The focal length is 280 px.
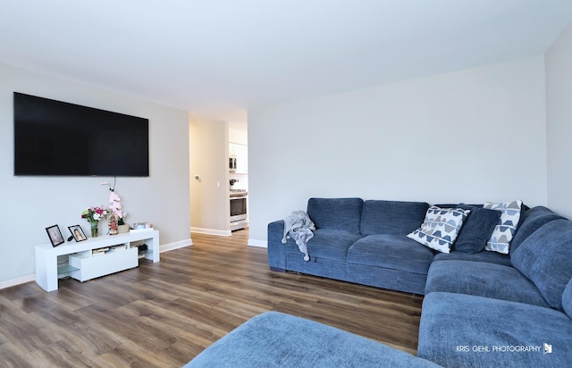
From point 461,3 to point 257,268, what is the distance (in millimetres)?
3421

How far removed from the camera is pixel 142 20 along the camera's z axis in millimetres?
2268

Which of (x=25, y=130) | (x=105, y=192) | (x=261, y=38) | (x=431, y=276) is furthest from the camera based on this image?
(x=105, y=192)

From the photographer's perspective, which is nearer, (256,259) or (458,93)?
(458,93)

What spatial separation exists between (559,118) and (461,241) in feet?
4.86

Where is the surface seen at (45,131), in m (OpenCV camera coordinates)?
(-2.87, -0.62, 3.34)

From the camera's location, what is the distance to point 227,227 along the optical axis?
596 cm

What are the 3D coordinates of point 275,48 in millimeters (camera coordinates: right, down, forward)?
(-102, -1347, 2791)

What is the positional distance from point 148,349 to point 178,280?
1.40 m

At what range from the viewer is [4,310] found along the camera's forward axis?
252 centimetres

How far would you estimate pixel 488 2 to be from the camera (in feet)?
6.89

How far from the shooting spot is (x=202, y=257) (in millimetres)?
4301

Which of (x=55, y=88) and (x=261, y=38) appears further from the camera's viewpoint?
(x=55, y=88)

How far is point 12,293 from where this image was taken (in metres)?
2.93

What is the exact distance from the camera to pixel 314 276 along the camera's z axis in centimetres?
344

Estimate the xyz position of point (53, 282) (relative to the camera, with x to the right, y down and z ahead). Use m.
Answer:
(-2.52, 1.07, 3.03)

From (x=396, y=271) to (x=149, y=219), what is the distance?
3.74 metres

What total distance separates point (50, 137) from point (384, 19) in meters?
3.90

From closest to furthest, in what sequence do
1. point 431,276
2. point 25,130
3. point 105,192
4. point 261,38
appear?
point 431,276 → point 261,38 → point 25,130 → point 105,192

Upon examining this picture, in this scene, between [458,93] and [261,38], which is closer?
[261,38]

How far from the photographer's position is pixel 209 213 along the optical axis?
244 inches

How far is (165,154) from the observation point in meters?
4.78

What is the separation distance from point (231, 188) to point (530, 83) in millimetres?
5751
